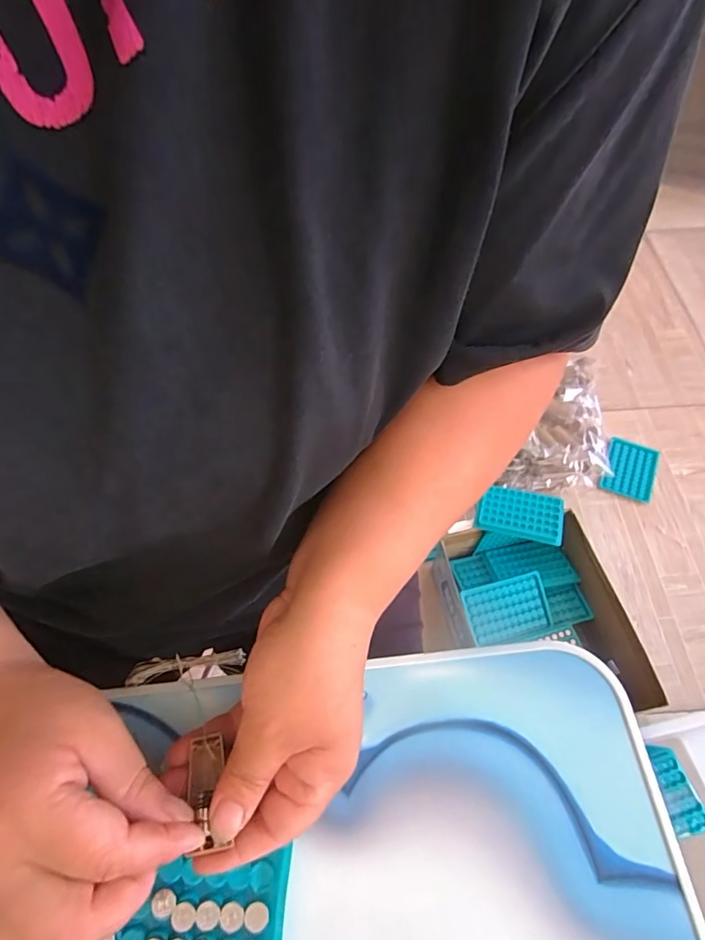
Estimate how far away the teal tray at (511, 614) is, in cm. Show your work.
Edges: (467, 622), (547, 602)
Actual size ≈ 13.2 cm
Size in pixels = √((547 - 467)² + (622 - 602)²) = 82 px
Focal length ≈ 480 px
Depth = focal length · actual size / size in pixels = 480 · 13.2 / 82 = 77.3 cm
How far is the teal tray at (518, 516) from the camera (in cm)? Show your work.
Edges: (476, 507), (563, 523)
Actual size ≈ 14.4 cm
Size in pixels = √((563 - 476)² + (523 - 507)²) = 88 px
Depth = focal length · actual size / size in pixels = 480 · 14.4 / 88 = 78.5 cm
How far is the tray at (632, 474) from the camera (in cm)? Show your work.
Edges: (636, 443), (622, 497)
Actual size ≈ 11.1 cm
Size in pixels = √((636 - 622)² + (497 - 443)²) = 56 px
Depth = focal length · actual size / size in pixels = 480 · 11.1 / 56 = 95.1 cm
